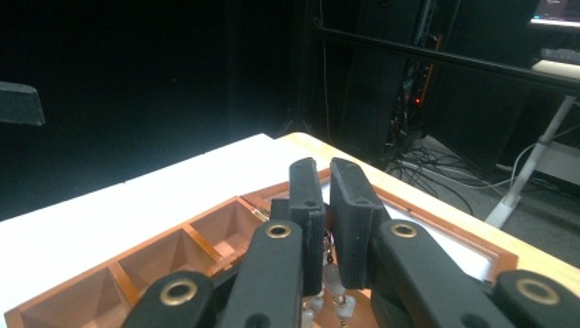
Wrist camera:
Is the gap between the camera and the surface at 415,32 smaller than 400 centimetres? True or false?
True
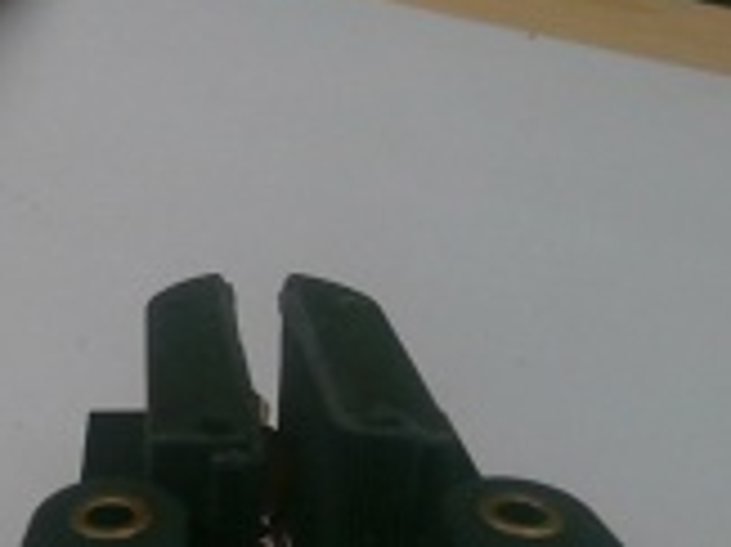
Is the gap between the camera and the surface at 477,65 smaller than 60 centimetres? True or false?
True
